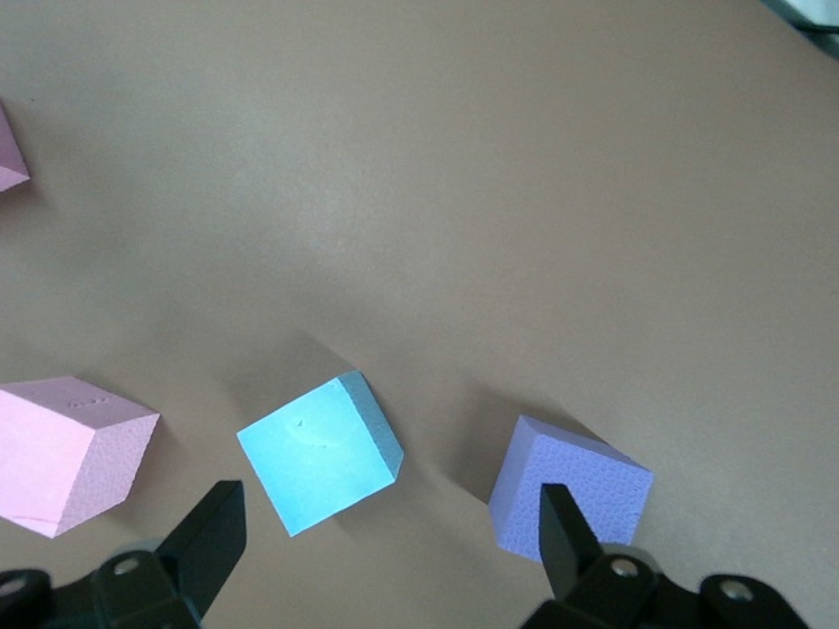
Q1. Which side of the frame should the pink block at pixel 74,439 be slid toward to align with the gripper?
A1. right

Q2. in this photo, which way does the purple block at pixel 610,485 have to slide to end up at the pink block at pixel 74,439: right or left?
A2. left

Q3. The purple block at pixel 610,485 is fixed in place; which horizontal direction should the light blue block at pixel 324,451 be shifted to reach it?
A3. right

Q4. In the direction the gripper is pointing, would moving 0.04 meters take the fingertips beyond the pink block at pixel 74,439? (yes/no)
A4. no

